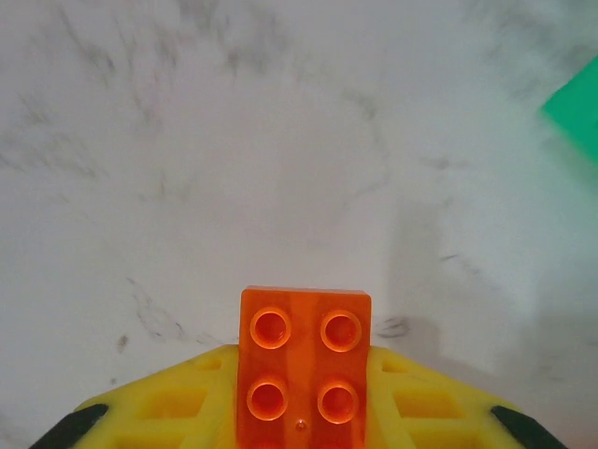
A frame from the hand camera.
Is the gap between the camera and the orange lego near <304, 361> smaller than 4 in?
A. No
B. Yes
B
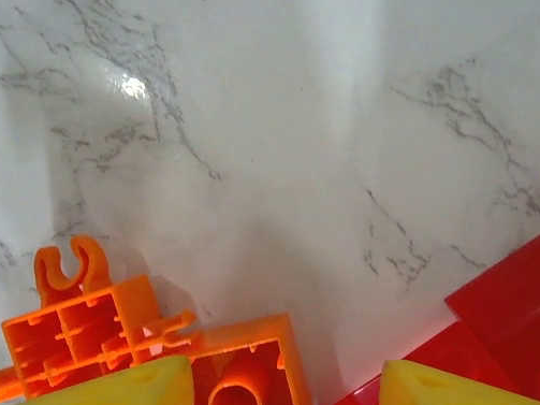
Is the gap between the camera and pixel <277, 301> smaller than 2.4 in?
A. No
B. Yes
A
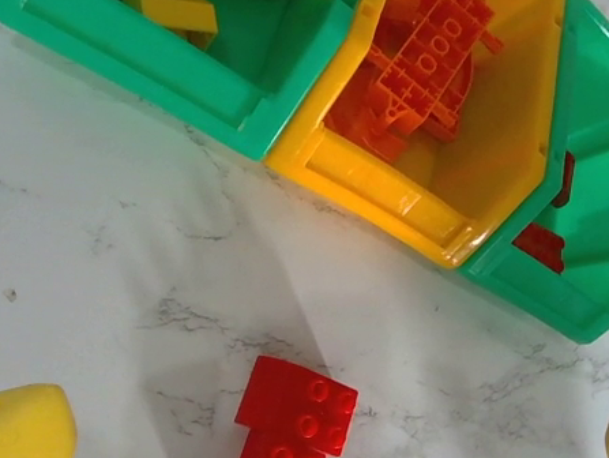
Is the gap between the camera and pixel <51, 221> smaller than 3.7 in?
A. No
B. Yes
A
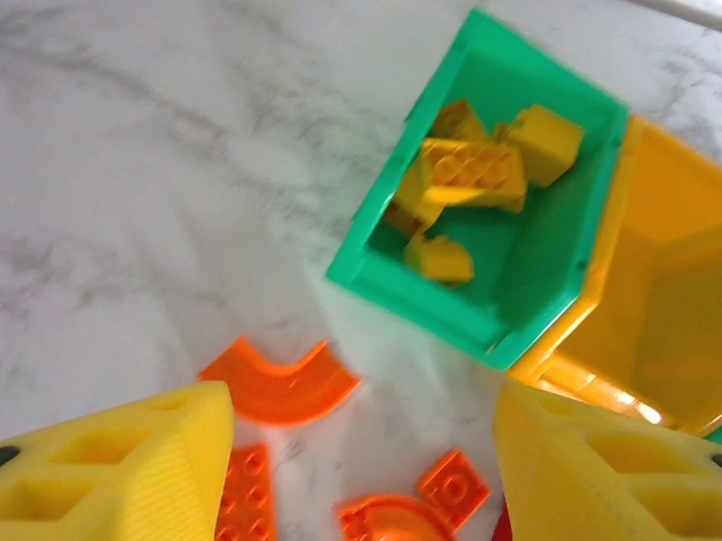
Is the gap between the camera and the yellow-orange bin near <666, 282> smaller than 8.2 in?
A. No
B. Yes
A
